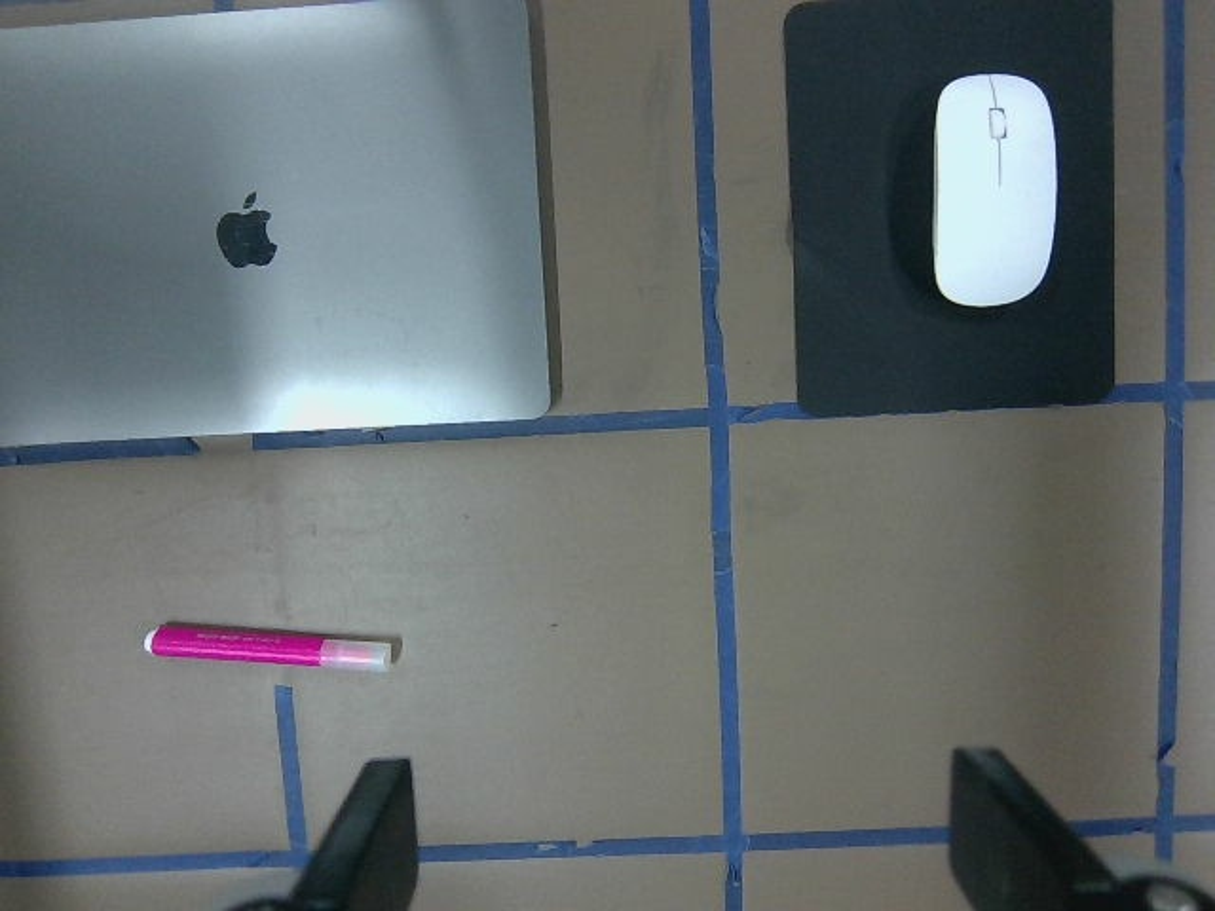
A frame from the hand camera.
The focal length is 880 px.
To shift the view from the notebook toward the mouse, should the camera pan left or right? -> Right
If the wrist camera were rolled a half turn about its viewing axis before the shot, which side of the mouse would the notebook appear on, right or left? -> Right
